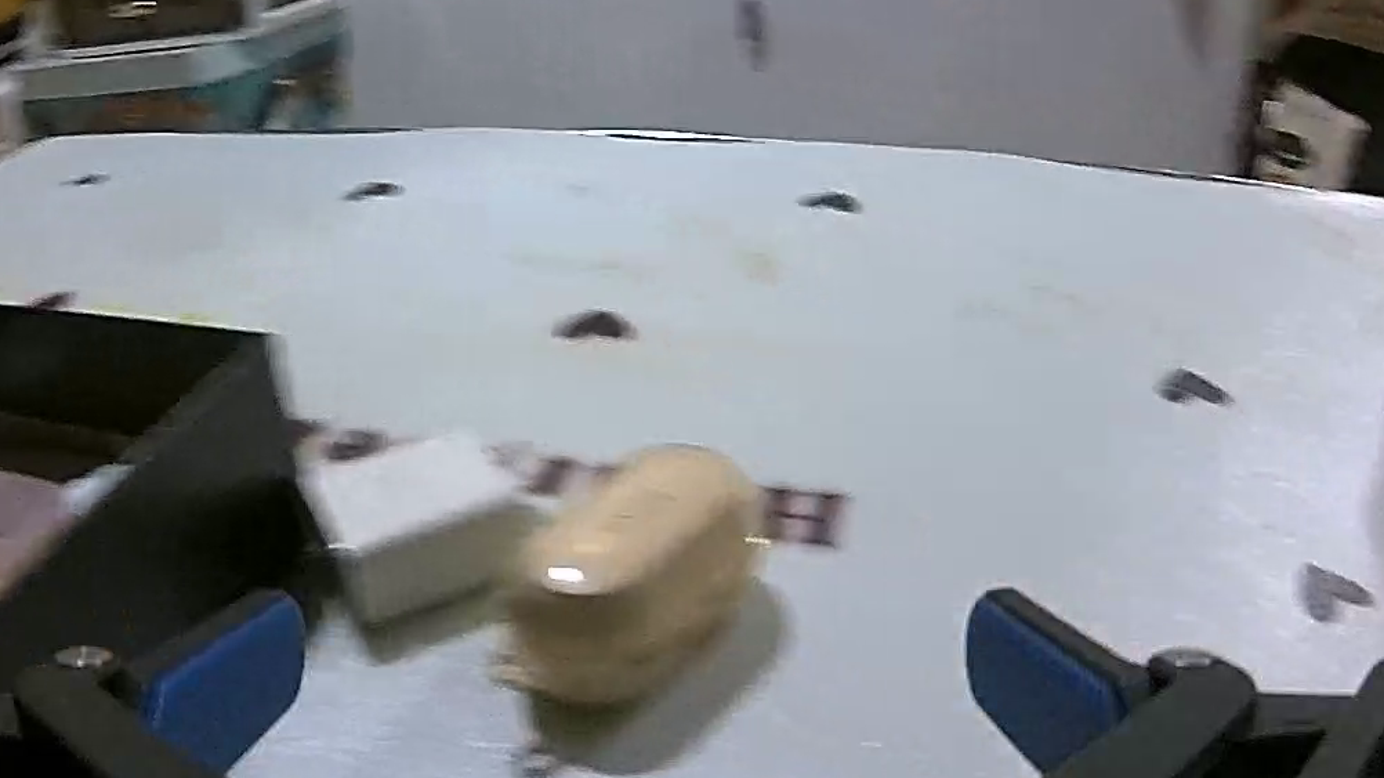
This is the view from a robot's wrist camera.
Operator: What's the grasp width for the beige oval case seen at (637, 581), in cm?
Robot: roughly 4.6 cm
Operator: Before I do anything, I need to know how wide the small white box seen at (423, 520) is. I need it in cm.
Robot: roughly 5.1 cm
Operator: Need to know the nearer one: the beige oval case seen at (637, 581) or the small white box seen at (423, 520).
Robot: the beige oval case
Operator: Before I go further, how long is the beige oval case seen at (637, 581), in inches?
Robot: roughly 2.9 in
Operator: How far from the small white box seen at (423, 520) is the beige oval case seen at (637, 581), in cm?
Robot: roughly 6.8 cm
